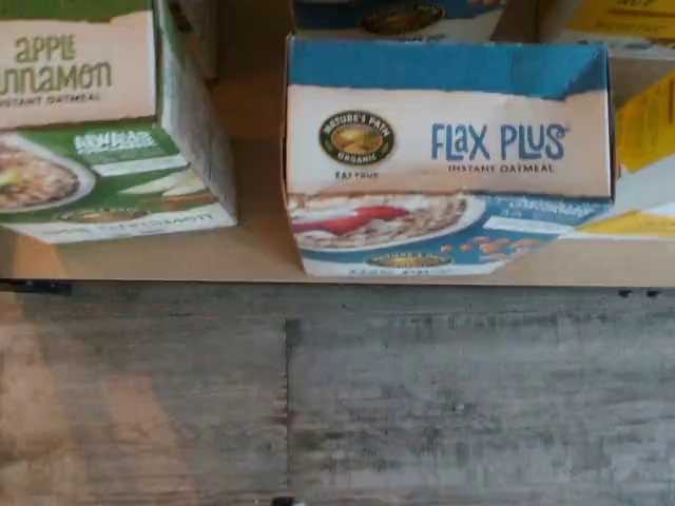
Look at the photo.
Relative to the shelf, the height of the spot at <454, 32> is 0.054 m.
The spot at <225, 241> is 0.000 m above the shelf.
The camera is 0.437 m above the shelf.
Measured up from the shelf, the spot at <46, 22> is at 0.201 m.
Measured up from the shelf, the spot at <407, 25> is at 0.074 m.
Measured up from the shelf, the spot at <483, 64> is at 0.200 m.
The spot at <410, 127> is 0.198 m above the shelf.
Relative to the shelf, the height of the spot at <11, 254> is 0.000 m.
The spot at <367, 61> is 0.201 m above the shelf.
